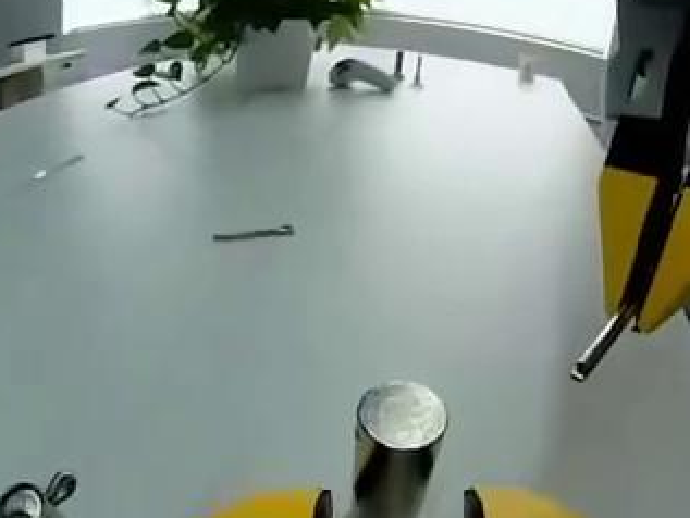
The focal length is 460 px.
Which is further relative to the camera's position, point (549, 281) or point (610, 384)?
point (549, 281)

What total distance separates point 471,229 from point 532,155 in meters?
0.254

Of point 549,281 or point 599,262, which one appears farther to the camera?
point 599,262

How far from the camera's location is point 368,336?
0.697ft

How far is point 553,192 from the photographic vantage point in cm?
40.3

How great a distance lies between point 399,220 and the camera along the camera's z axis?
322 millimetres

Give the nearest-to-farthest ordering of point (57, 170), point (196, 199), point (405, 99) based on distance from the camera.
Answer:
point (196, 199) → point (57, 170) → point (405, 99)

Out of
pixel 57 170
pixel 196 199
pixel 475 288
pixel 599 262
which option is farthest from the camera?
pixel 57 170

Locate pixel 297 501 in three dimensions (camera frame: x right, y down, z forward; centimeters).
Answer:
(-1.2, 5.3, 9.2)

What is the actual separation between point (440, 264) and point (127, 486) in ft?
0.679

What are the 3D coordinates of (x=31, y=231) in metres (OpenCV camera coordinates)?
(-0.240, -0.025, 0.292)

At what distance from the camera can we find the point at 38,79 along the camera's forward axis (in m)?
2.425

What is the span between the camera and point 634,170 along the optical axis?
0.402 ft

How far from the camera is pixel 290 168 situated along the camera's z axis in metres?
0.407

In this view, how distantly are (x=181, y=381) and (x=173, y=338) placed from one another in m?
0.030

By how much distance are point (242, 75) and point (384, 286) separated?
0.630 m

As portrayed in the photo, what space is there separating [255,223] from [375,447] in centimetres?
24.0

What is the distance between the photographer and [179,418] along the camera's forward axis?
0.163 m

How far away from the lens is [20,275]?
24.1 cm

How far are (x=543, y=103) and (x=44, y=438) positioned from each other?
1057mm

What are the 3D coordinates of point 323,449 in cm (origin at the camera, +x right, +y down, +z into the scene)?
(-0.9, 6.8, 15.5)

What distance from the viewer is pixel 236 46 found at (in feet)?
2.191

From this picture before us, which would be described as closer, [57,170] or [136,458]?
[136,458]
